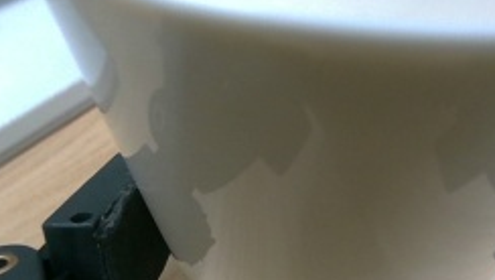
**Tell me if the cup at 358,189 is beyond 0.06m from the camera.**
No.

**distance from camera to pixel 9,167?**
0.171m.

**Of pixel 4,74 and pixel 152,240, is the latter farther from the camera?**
No.

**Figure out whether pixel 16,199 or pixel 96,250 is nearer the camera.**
Pixel 96,250.

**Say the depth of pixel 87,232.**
0.072m.

